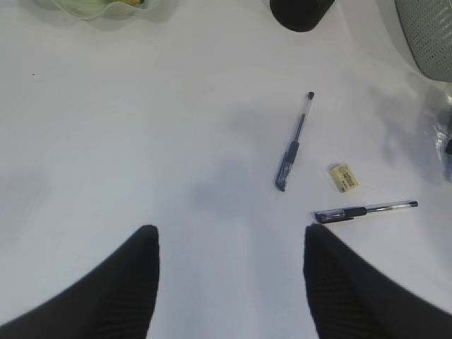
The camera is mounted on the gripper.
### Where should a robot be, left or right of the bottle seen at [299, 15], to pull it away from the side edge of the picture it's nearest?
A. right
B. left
B

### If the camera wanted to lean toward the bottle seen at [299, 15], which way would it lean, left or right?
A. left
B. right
B

